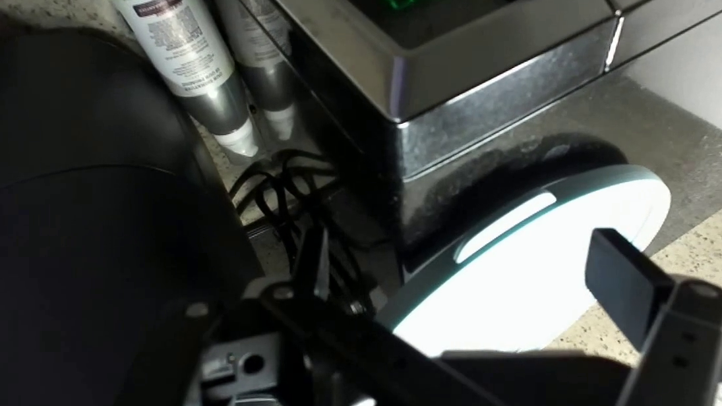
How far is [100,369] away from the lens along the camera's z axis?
0.565ft

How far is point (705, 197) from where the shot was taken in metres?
0.390

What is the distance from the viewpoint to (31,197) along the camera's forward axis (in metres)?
0.218

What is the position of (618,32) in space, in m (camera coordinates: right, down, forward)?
(0.089, -0.059, 0.164)

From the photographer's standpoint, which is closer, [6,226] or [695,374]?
[695,374]

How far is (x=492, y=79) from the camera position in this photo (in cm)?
14.7

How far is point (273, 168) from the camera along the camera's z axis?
478 mm

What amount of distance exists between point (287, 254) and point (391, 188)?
1.050 feet

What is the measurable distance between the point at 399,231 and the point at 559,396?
10.2 centimetres

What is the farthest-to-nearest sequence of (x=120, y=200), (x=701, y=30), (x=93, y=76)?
(x=93, y=76), (x=120, y=200), (x=701, y=30)

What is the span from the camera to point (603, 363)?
9.4 centimetres

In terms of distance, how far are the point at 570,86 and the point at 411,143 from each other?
0.223 ft

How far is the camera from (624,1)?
16.0 cm

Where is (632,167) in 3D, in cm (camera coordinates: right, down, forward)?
(12.5, -1.7, 22.0)

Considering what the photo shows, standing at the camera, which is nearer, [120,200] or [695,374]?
[695,374]

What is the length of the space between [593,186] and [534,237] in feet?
0.107

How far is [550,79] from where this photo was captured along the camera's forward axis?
16.2cm
